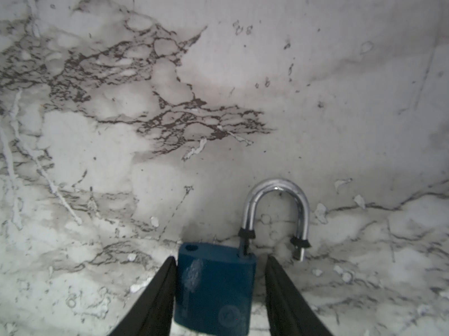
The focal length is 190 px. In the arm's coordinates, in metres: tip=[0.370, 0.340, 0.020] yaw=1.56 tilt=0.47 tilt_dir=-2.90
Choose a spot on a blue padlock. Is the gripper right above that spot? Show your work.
Blue padlock: at (215, 290)
Where the gripper would land: (221, 268)
Offset right in the image ≈ -0.002 m
Offset up in the image ≈ -0.005 m
Image right, in the arm's axes = (cos(yaw), sin(yaw)) = (cos(1.56), sin(1.56)) = (0.011, 1.000)
Image up, in the arm's axes = (-sin(yaw), cos(yaw)) = (-1.000, 0.011)
Move = offset right * image right + offset up * image up = -0.002 * (0.011, 1.000) + (-0.005) * (-1.000, 0.011) = (0.005, -0.002) m
Goal = tip + move = (0.370, 0.340) + (0.005, -0.002) = (0.375, 0.338) m
Length of the move = sqrt(0.005^2 + (-0.002)^2) = 0.005 m
Lined up (within 0.02 m)? 0.005 < 0.02, so yes
